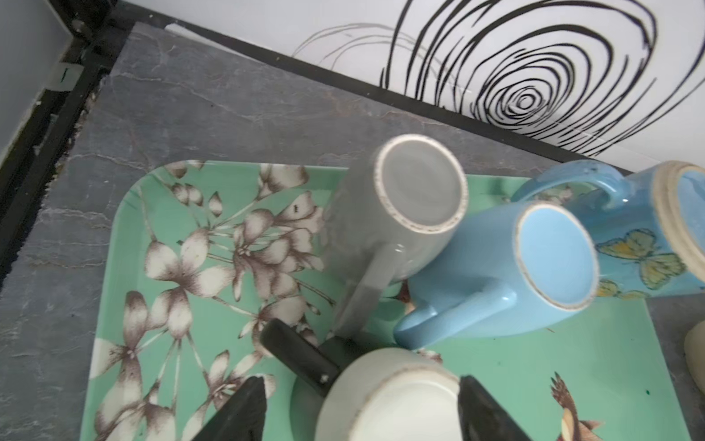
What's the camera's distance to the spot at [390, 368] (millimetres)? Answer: 125 millimetres.
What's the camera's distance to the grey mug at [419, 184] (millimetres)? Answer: 153 millimetres.
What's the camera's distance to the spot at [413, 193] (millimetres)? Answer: 150 millimetres.
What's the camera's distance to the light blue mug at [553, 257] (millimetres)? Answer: 158 millimetres.
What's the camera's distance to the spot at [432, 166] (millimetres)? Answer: 157 millimetres.
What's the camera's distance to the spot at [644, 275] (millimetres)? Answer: 197 millimetres.
